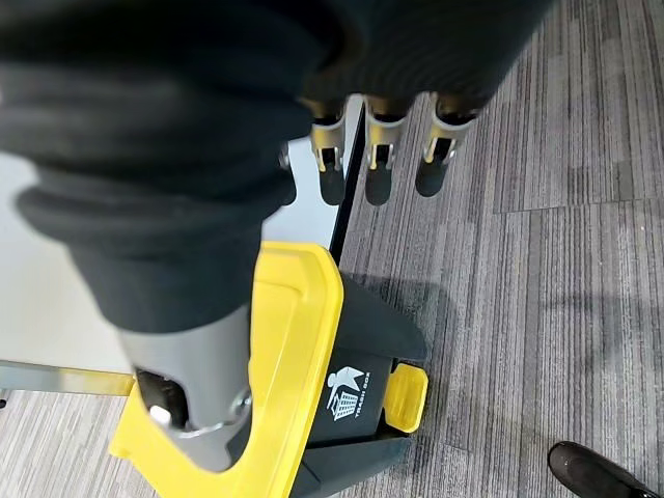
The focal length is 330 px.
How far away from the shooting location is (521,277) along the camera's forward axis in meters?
0.612

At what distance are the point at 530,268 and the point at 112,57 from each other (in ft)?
2.319

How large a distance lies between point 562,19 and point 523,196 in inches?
18.12

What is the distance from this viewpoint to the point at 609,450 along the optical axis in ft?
1.536

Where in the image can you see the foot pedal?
[406, 399]

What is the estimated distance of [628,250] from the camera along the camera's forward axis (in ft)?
1.769

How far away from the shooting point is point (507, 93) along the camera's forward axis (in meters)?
0.755

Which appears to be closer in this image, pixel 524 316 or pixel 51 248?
pixel 51 248

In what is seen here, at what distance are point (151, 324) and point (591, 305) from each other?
682 millimetres

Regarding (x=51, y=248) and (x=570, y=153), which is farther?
(x=570, y=153)

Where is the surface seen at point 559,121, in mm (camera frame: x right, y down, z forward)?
(492, -293, 670)

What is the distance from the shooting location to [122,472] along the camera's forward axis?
3.385ft

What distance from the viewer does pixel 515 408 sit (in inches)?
21.58

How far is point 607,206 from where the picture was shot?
1.889 ft

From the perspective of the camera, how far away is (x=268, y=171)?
0.198ft

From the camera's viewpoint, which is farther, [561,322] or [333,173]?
[561,322]

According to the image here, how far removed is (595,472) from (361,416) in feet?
1.109

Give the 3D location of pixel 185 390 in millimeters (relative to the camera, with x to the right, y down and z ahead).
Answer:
(-29, 27, 71)
